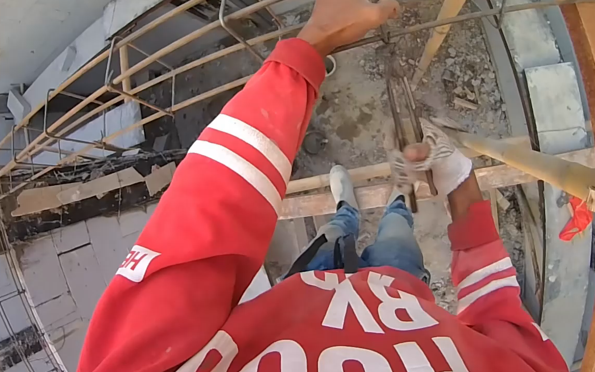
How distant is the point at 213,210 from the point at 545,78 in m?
1.587

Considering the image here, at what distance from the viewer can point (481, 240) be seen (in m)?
0.412

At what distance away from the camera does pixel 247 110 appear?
305 millimetres

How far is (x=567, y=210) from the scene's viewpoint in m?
1.130

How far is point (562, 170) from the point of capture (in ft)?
1.528

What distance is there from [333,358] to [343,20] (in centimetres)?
34.2

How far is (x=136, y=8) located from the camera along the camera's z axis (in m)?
1.644

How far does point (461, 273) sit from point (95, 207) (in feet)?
4.946

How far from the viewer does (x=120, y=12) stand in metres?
1.695

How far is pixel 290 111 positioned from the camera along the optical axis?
1.042 ft

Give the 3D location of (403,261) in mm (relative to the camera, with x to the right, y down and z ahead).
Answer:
(207, 150, 590)

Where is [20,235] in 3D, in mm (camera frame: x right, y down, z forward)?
(-1127, 215, 917)

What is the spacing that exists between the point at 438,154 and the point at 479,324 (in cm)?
24.5

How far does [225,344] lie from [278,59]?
0.920 feet

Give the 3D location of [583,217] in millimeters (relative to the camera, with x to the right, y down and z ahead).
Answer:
(1392, 171, 1076)

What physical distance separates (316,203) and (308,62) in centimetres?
122.8

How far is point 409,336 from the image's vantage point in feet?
0.939

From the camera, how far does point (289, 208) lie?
1.594m
